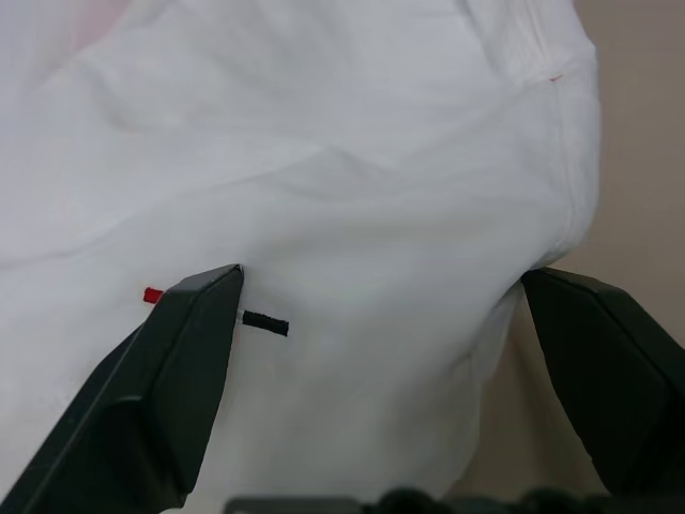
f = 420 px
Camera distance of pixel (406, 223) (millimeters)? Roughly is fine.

97 millimeters

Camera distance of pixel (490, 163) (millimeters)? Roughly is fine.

100 millimeters

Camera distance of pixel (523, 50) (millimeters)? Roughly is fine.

113 millimeters

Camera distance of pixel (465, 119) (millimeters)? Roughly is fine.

107 millimeters

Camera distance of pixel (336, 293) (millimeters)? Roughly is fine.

96 millimeters

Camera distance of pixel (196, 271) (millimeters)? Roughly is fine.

102 millimeters

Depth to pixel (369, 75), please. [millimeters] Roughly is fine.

121 millimeters

